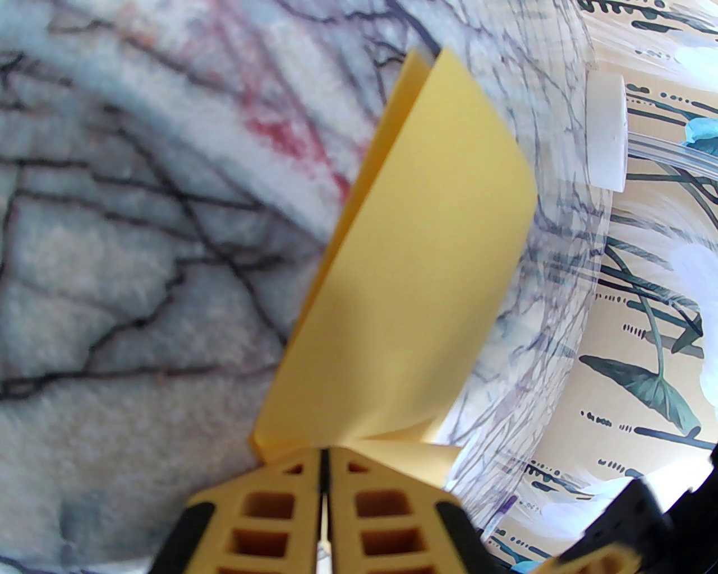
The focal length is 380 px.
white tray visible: No.
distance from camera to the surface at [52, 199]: 3.9 cm.
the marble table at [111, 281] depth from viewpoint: 4.8 cm.
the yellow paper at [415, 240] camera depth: 9.4 cm.
